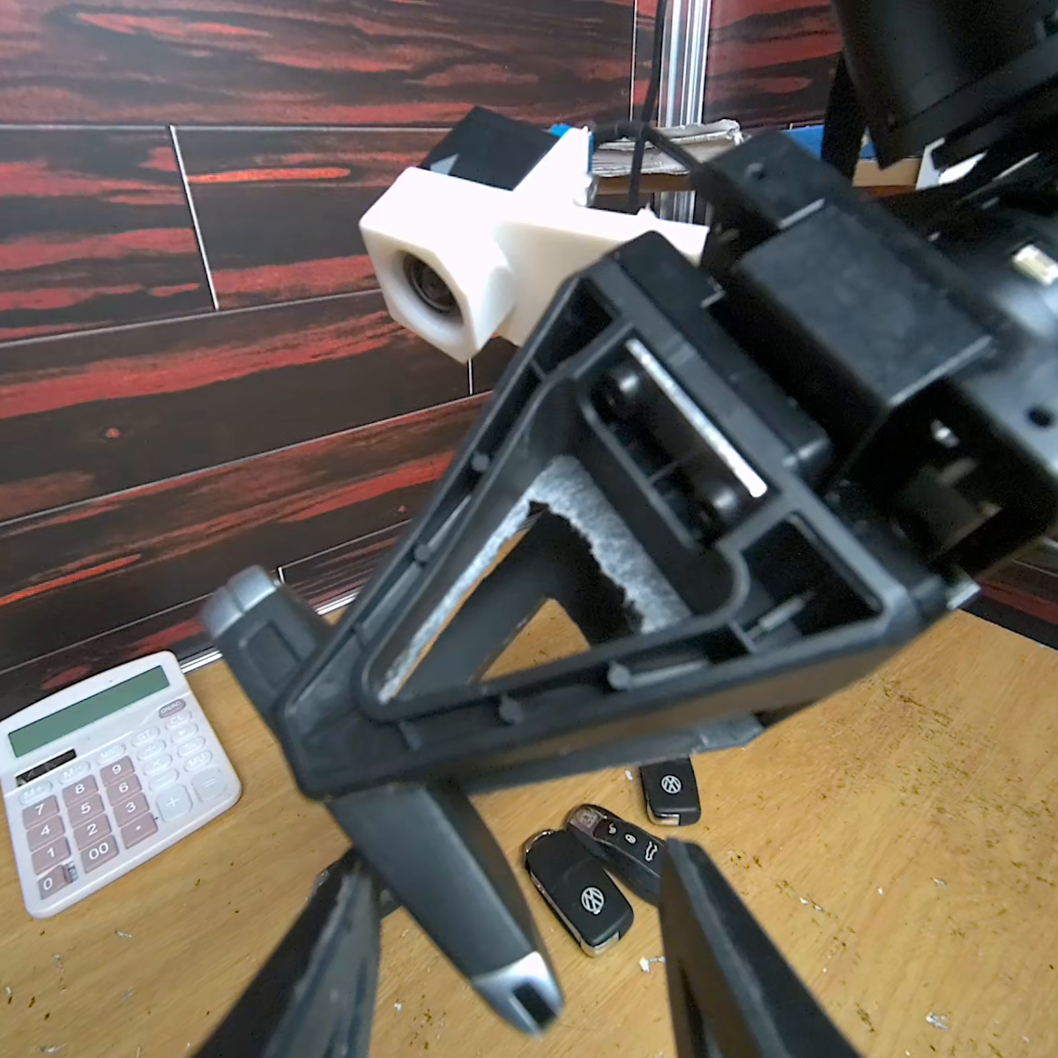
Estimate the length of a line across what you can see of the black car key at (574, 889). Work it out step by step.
Real size ~ 3.4 cm
Endpoints: (551, 907), (603, 868)
Size in the image = sqrt((603 - 551)**2 + (907 - 868)**2) = 65 px
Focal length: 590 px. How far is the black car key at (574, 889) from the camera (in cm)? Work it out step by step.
Distance from the camera = focal length * real size / size in the image = 590 * 3.4 / 65 = 30.9 cm
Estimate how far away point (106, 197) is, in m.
0.40
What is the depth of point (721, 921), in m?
0.07
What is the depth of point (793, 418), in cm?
8.0
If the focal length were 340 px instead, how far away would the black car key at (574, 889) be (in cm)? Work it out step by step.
Distance from the camera = focal length * real size / size in the image = 340 * 3.4 / 65 = 17.8 cm
